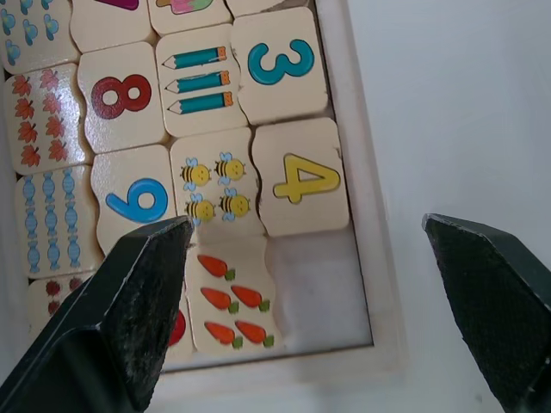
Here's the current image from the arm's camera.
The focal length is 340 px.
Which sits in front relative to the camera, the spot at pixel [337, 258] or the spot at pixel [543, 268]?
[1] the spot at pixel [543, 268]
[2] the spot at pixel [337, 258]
1
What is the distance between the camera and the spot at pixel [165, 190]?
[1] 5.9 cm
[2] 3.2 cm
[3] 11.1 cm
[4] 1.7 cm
3
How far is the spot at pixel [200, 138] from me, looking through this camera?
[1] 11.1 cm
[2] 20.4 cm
1
